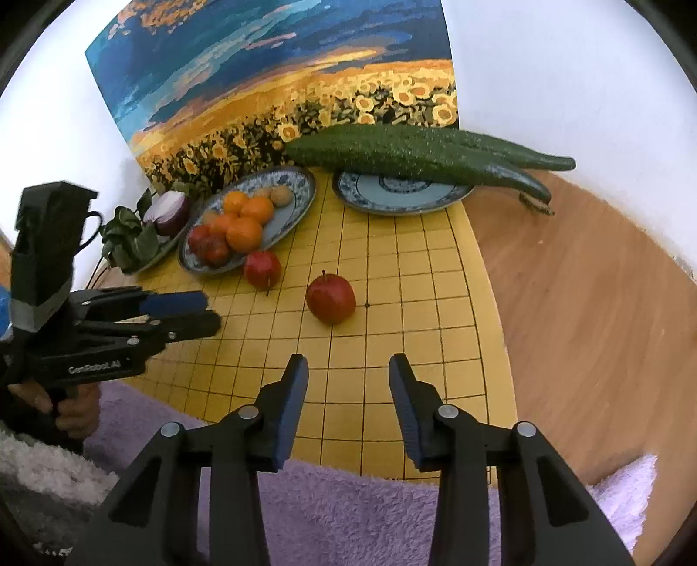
Checking the spot at pixel x=212, y=352 against the spot at pixel x=330, y=456, the farther from the camera turns out to be the spot at pixel x=212, y=352.
Measured from the camera, the closer of the spot at pixel x=546, y=207 and the spot at pixel x=537, y=200 is the spot at pixel x=546, y=207.
The spot at pixel x=171, y=242 and the spot at pixel x=425, y=476 differ in depth, and the closer of them is the spot at pixel x=425, y=476.
The straight-line distance between the spot at pixel x=546, y=207 and the spot at pixel x=212, y=352 is 302 mm.
Measured in 3D, the distance from the spot at pixel x=425, y=476 to the spot at pixel x=330, y=456 is 54 mm.
The distance separating the spot at pixel x=171, y=242 and the spot at pixel x=208, y=395 is roughly 212 mm.
